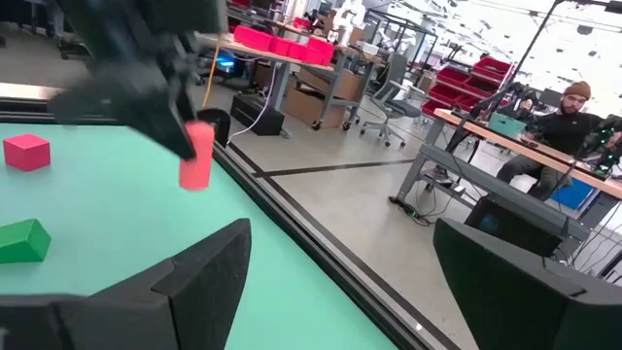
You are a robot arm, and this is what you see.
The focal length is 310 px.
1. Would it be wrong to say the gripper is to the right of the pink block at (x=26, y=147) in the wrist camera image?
no
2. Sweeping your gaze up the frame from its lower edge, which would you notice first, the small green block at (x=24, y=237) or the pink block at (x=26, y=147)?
the small green block
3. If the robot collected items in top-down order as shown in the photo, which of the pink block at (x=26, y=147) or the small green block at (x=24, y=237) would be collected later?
the small green block
